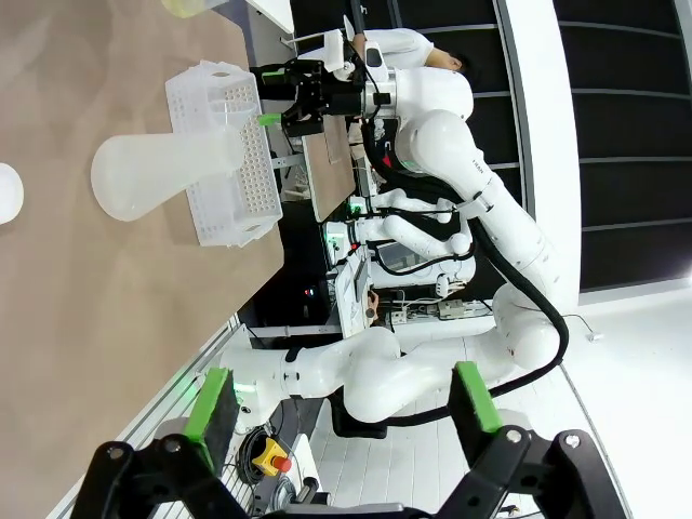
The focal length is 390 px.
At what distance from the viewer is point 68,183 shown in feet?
1.077

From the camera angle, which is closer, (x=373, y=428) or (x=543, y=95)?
(x=373, y=428)

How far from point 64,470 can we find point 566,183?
15.557 feet

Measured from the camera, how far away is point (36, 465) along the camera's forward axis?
0.777 feet

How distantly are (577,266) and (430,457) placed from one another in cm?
298.7

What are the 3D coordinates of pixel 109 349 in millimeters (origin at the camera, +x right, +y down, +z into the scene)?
(-258, 91, 371)

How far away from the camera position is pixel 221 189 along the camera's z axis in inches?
21.85

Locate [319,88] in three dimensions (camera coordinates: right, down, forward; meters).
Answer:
(-0.040, -0.279, 0.570)

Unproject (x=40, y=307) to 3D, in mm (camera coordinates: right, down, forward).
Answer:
(-281, 38, 283)

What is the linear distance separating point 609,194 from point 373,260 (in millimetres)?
3248

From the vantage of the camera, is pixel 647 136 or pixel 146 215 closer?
pixel 146 215

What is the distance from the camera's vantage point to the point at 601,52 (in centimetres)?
332.5

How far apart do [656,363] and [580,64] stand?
130.39 inches

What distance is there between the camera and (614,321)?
3.794 metres

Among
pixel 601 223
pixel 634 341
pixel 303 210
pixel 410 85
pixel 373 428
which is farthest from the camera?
pixel 601 223

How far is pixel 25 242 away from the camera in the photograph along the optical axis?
27.1 cm

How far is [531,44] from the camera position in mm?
3496

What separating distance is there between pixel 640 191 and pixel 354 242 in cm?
411.4

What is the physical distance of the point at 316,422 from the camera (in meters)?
3.349

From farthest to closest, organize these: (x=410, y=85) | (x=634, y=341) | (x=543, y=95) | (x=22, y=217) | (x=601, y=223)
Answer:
(x=601, y=223) > (x=543, y=95) > (x=634, y=341) > (x=410, y=85) > (x=22, y=217)

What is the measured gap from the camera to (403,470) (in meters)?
2.699

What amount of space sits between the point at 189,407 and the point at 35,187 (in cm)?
54.9

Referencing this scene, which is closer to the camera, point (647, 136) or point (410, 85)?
point (410, 85)
